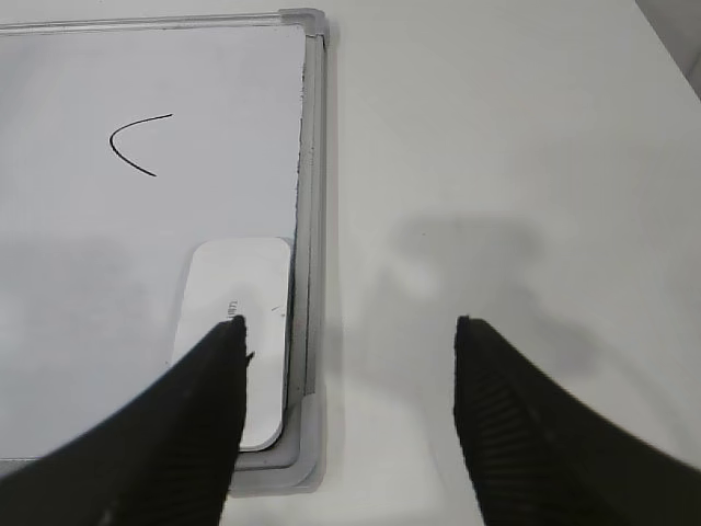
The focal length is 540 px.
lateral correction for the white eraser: left 6 cm
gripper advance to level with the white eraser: 19 cm
